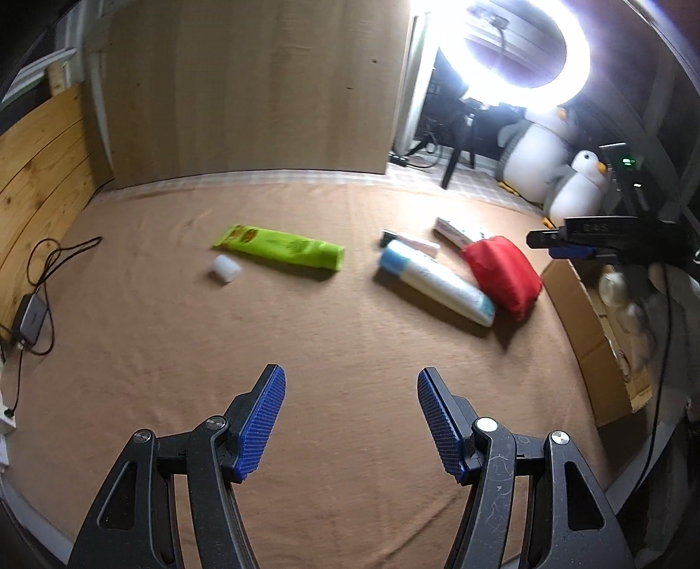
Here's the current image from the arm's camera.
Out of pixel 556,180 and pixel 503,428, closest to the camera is pixel 503,428.
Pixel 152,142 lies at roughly 32 cm from the camera.
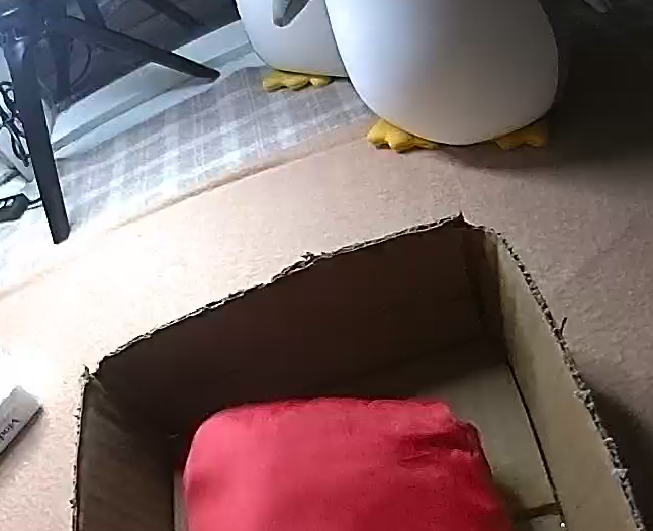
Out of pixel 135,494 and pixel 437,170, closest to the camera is pixel 135,494.
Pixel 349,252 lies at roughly 22 cm from the camera.
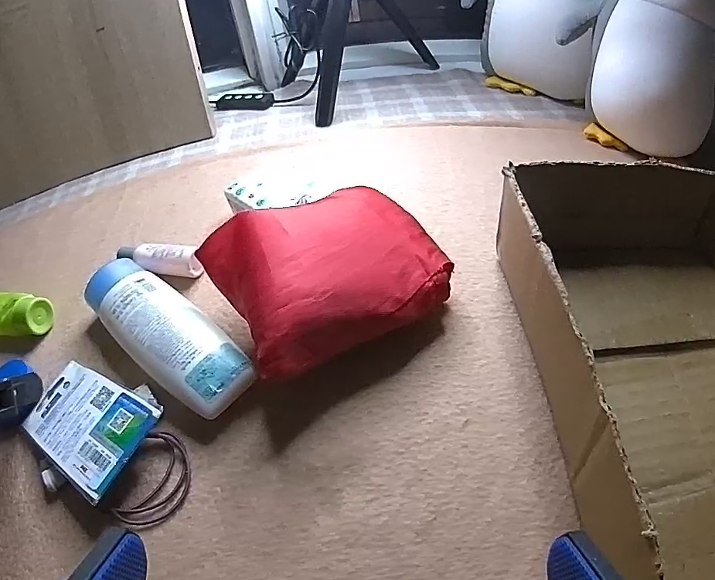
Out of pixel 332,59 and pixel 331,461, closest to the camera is pixel 331,461.
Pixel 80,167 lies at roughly 45 cm from the camera.
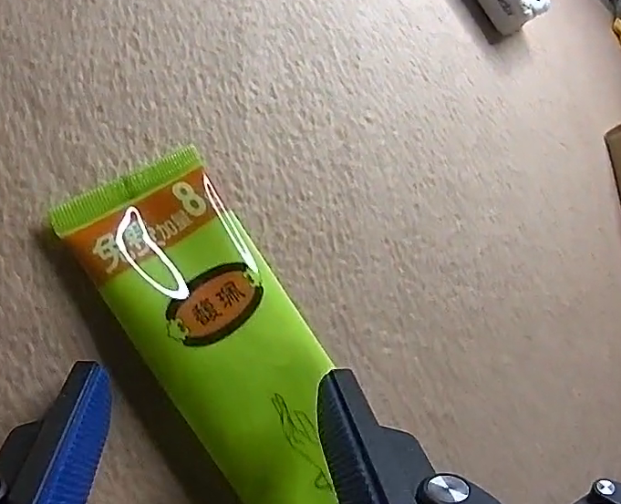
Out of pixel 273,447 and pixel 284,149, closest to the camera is pixel 273,447.
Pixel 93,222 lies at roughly 12 cm from the camera.
